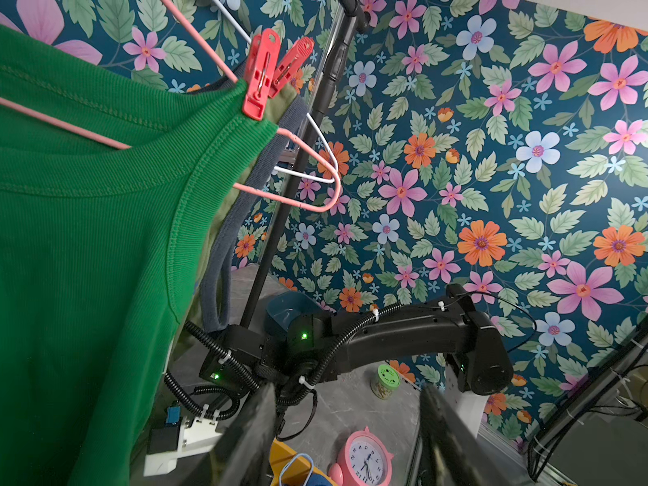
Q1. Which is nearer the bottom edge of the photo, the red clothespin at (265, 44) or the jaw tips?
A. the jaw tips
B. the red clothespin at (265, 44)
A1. A

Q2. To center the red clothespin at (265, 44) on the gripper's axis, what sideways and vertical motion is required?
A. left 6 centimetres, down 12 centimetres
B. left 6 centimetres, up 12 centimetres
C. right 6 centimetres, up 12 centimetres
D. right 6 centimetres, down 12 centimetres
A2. B

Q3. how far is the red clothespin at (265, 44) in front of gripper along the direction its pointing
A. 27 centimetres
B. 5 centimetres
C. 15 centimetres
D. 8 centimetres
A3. C

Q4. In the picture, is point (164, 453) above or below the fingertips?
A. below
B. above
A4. A

